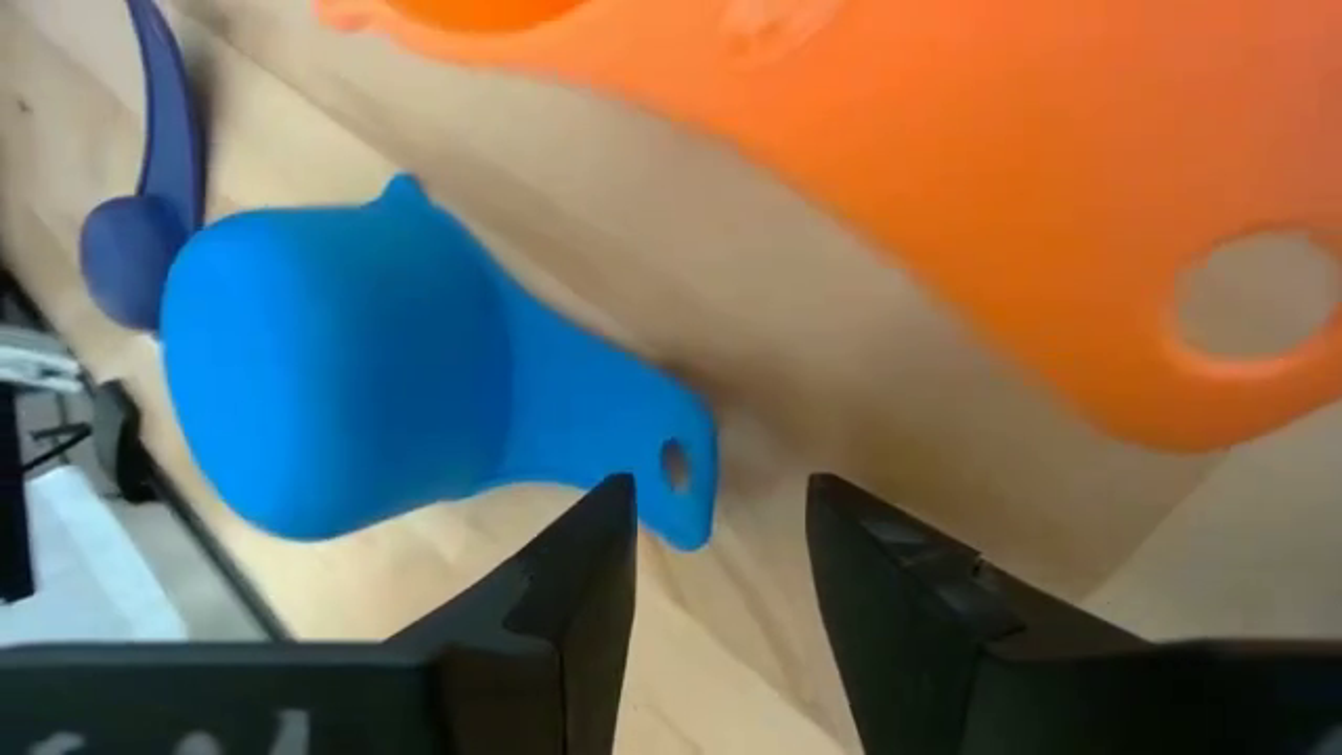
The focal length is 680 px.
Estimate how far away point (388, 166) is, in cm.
16.4
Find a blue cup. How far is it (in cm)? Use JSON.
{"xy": [347, 399], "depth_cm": 12.3}
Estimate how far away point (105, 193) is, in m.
0.27
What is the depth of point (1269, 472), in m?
0.08
